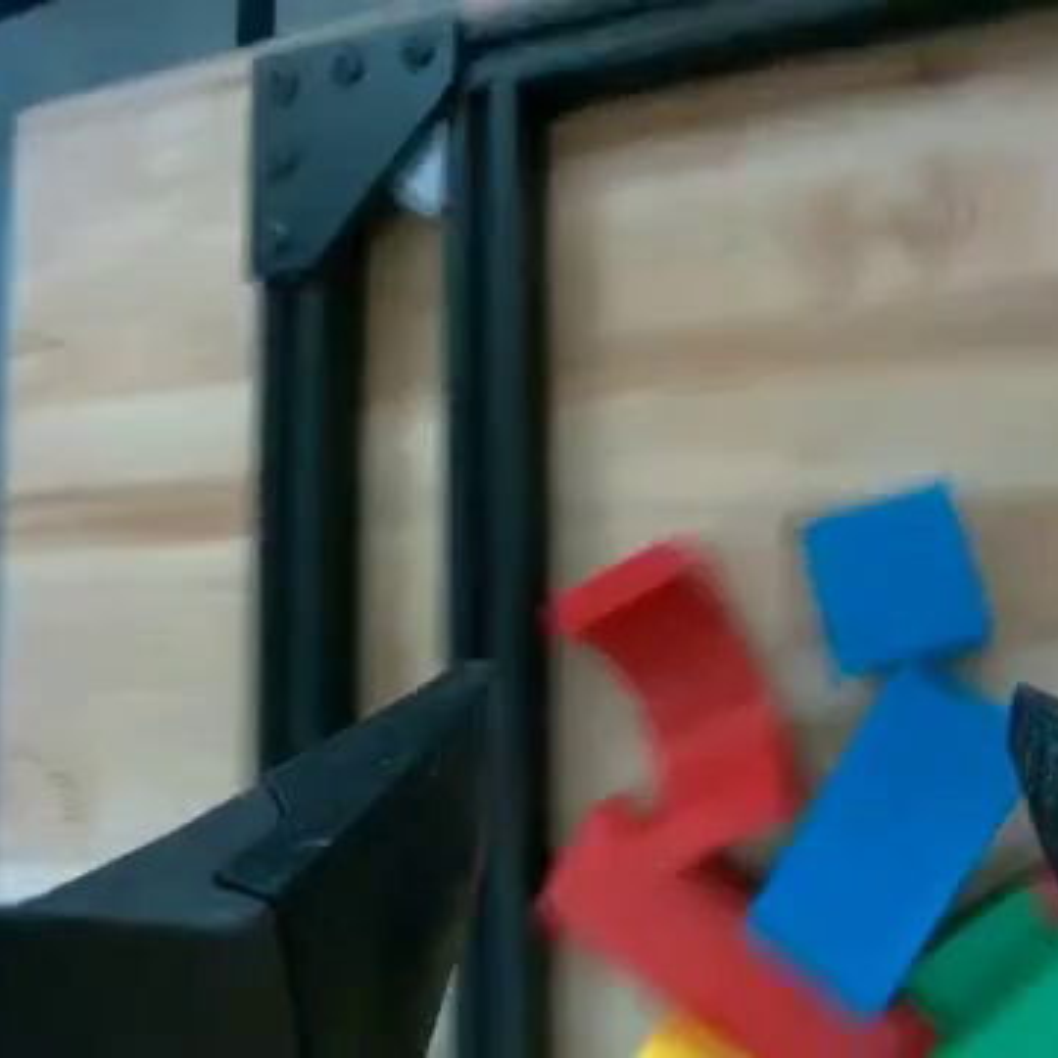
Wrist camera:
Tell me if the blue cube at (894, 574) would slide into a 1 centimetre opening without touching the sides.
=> No
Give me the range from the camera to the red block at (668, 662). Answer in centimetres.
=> 20.7
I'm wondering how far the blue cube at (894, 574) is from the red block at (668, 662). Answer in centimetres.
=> 5.3
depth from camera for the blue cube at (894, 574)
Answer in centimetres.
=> 18.7
